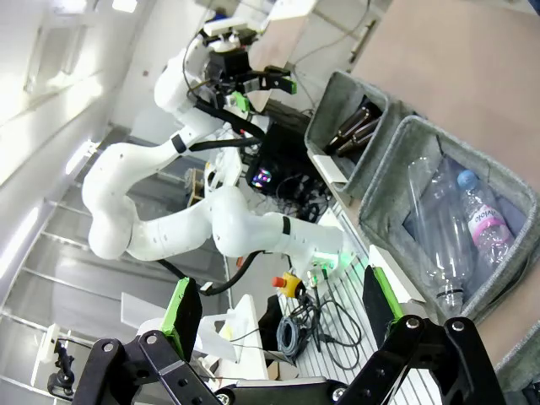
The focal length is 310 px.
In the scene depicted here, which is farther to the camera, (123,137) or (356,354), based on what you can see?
(123,137)

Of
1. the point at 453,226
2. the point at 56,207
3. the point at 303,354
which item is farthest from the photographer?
the point at 56,207

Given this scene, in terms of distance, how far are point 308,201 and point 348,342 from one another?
1.973m

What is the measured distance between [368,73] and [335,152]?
0.268m

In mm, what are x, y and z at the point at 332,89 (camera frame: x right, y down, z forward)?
(148, -301, 724)

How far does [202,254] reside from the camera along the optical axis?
13.473ft

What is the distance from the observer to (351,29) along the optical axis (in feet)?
5.159

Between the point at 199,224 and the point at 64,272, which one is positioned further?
the point at 64,272

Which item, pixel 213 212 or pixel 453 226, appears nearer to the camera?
pixel 453 226

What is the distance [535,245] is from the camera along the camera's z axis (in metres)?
0.275

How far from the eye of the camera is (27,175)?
257.7cm

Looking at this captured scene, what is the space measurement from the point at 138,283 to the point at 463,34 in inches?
147.67

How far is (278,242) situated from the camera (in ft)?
2.785

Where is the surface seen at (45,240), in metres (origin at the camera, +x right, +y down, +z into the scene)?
(-2.682, 0.380, 2.870)

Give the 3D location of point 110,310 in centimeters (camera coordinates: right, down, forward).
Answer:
(-180.3, 111.7, 290.8)

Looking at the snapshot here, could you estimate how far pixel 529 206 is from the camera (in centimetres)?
29.6

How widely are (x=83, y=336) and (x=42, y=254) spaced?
106.8 centimetres

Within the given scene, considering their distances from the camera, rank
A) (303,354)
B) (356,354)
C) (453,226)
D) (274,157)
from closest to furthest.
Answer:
(453,226) → (356,354) → (303,354) → (274,157)

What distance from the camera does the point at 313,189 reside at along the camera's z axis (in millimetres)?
2567

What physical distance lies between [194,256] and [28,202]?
2.295 m

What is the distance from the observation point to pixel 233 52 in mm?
511

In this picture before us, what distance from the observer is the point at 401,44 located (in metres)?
0.669

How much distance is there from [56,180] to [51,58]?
5.847ft
